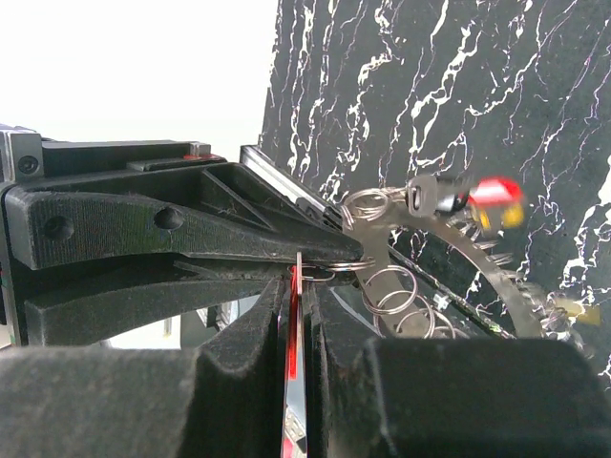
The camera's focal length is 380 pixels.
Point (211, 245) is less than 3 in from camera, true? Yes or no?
No
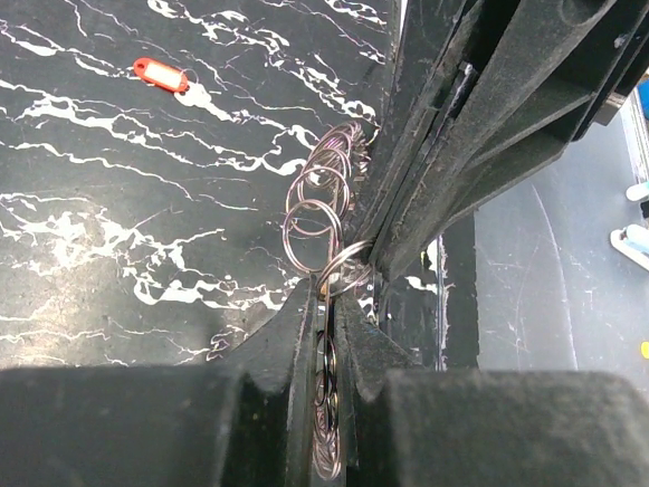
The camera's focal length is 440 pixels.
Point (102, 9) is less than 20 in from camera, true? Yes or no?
Yes
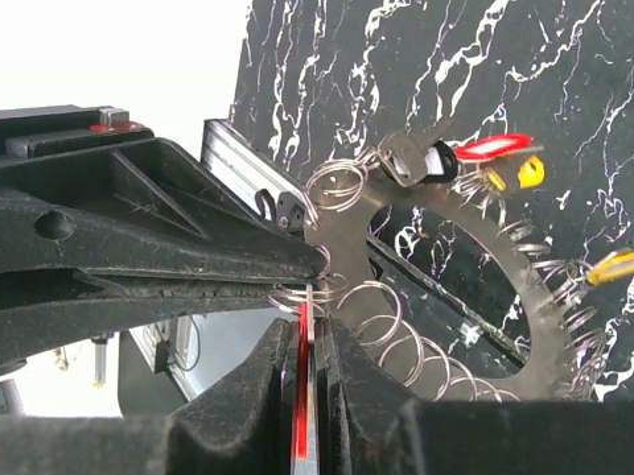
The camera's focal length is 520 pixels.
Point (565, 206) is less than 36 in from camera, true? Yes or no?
Yes
